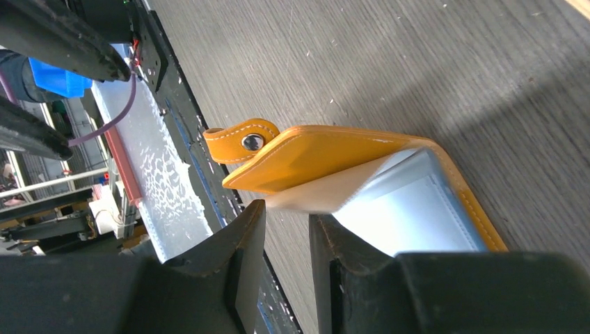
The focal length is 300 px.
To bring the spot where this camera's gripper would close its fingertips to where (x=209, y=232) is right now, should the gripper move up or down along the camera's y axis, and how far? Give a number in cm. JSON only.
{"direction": "down", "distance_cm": 6.8}

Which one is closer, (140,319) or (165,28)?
(140,319)

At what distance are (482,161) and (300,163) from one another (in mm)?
79

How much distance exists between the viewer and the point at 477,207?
0.135m

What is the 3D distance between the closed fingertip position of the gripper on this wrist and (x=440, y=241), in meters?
0.080

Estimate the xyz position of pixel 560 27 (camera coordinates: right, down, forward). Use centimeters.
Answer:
(9.0, -4.8, 10.0)

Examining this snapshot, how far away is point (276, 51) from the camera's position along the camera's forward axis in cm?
21.3

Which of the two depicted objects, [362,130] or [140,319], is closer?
[140,319]

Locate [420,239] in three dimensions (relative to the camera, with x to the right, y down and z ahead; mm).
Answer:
(69, 37, 161)

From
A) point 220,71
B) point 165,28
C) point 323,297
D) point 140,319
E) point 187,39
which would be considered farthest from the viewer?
point 165,28

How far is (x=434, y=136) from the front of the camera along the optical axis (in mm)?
144

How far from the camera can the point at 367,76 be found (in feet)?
0.533

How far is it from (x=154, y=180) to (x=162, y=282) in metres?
0.594

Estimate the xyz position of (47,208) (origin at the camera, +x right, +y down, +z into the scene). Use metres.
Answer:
(-2.861, 0.442, 3.492)

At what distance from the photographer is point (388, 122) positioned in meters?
0.160

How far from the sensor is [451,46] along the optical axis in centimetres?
12.7

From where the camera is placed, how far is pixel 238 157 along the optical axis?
138mm

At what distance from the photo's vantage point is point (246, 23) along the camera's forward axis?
0.231 metres

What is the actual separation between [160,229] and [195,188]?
1.034 feet

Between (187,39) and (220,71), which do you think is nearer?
(220,71)

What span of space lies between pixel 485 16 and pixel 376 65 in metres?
0.052

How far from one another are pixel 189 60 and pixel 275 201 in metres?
0.246

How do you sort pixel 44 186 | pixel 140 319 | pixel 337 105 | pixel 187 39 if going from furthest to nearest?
pixel 44 186
pixel 187 39
pixel 337 105
pixel 140 319

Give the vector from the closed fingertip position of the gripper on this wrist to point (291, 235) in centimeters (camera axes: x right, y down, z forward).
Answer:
(0.3, 3.9, 11.6)

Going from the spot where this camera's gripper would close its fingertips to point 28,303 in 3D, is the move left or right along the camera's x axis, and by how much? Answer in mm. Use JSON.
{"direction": "left", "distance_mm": 24}

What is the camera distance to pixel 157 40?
0.372 metres

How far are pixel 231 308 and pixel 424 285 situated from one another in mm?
47
